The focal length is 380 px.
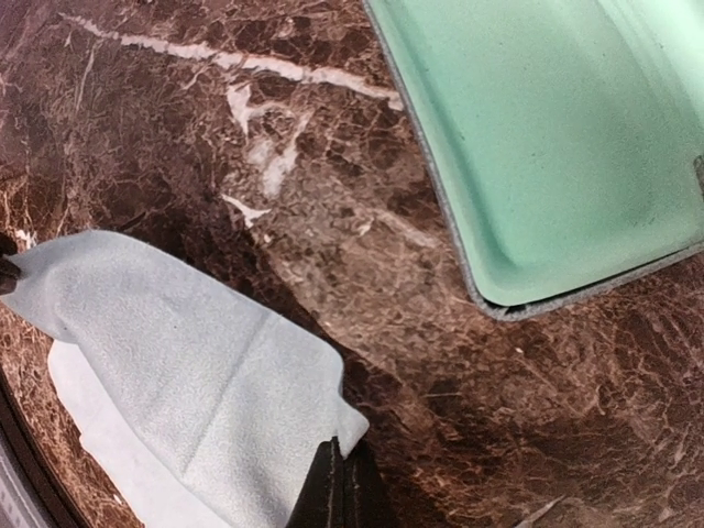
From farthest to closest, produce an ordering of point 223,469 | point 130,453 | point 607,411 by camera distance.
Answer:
point 130,453 > point 223,469 > point 607,411

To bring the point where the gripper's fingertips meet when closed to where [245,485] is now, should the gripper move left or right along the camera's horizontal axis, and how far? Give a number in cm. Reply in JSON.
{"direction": "left", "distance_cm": 2.9}

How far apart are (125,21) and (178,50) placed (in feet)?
0.178

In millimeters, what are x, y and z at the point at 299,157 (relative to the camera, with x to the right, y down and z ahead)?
(-12, -31, 105)

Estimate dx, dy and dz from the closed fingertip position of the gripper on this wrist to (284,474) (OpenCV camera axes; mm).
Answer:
(-17, 9, 3)

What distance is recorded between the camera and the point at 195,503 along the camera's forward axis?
0.359ft

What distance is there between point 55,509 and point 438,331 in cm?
23.2

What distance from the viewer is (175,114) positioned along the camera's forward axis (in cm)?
12.0

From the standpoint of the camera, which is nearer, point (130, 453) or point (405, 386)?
point (405, 386)

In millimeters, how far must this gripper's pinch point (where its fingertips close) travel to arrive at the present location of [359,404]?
15

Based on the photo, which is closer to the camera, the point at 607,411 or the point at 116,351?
the point at 607,411

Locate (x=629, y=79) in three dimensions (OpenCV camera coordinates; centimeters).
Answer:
(8.2, -5.2, 7.6)

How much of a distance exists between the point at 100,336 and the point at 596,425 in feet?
0.481

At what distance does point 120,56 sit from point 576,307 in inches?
7.82

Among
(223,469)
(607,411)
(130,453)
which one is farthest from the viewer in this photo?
(130,453)

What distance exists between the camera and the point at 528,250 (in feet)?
0.274

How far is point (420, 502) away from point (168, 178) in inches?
5.10

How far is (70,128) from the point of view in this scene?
5.54 inches

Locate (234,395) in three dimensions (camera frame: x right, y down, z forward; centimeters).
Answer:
(-3.1, 3.7, 10.1)

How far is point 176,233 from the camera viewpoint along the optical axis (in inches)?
4.58

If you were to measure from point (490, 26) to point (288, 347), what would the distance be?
0.108m

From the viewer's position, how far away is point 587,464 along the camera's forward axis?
7.8 centimetres

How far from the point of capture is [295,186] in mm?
105

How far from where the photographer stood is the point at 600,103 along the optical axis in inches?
3.10

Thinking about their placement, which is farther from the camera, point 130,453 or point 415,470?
point 130,453

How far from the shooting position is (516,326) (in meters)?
0.086

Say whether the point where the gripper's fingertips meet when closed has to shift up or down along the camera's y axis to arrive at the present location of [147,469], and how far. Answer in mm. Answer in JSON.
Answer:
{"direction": "down", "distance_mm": 26}
